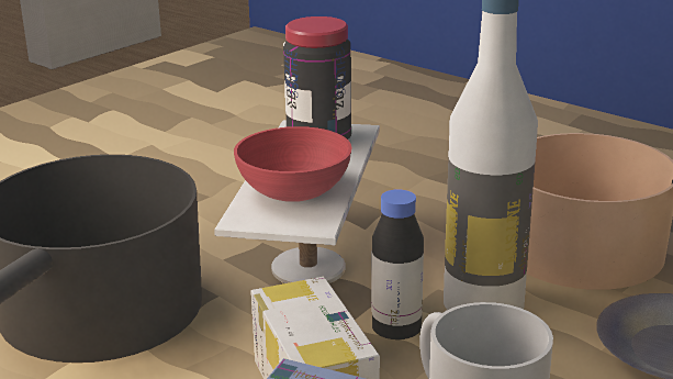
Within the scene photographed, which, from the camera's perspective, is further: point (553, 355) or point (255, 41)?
point (255, 41)

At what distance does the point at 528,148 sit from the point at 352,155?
206mm

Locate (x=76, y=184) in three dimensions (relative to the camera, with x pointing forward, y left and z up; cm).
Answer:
(103.7, 26.2, 0.6)

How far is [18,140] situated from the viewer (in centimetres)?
137.6

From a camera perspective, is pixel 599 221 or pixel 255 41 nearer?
pixel 599 221

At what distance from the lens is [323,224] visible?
2.954 ft

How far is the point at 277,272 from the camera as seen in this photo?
3.378 ft

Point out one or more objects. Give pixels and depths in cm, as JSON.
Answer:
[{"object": "jar", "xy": [318, 74], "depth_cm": 101.0}, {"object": "bottle", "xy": [397, 268], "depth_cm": 90.2}, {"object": "pot", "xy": [85, 282], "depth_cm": 86.9}]

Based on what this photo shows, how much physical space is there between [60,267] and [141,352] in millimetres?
113

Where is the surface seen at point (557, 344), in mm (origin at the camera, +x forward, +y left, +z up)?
(924, -196, -137)

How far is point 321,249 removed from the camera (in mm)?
1071

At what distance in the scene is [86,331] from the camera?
891 mm

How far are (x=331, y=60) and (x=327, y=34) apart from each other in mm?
26

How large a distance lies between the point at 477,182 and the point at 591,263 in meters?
0.173

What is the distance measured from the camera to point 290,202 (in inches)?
37.04

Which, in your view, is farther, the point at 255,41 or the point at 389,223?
the point at 255,41

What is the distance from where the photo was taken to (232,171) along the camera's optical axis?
4.173 ft

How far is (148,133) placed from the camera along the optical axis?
139.0 cm
